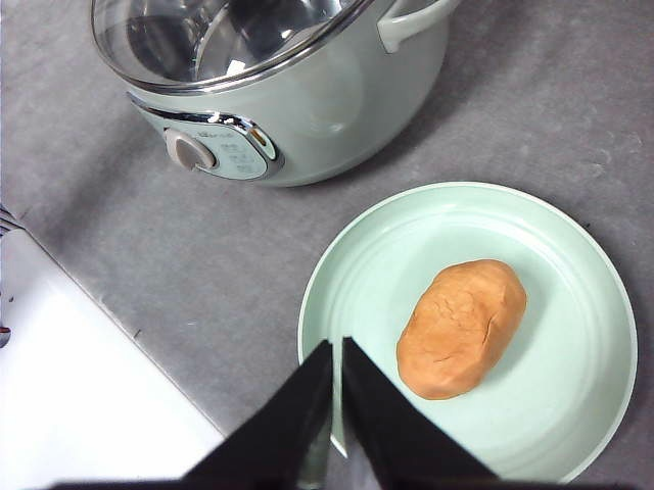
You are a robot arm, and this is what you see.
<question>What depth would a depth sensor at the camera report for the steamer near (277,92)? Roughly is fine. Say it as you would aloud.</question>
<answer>Twenty-eight centimetres</answer>
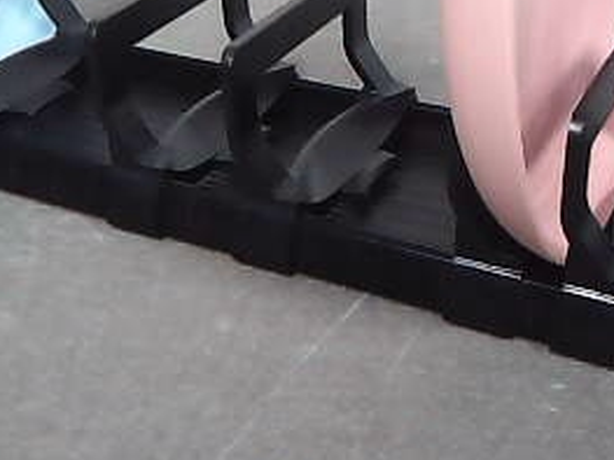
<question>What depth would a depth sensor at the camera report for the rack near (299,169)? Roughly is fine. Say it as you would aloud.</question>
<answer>Thirty-eight centimetres</answer>
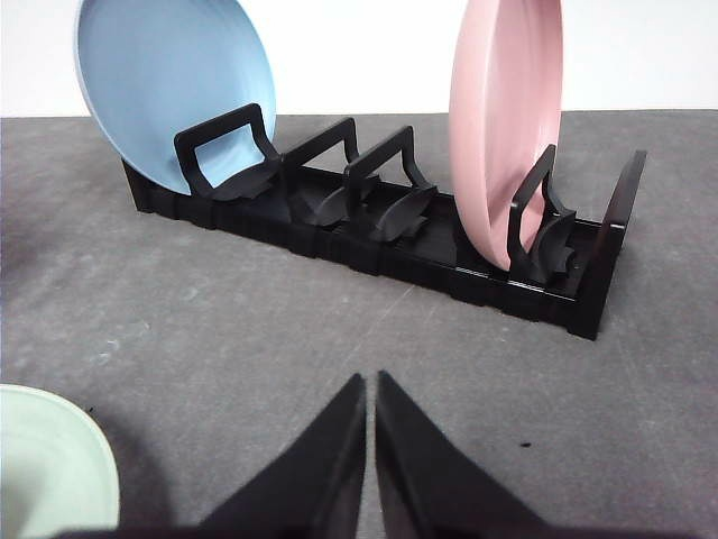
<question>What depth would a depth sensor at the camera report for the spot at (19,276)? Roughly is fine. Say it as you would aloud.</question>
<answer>Thirty-eight centimetres</answer>
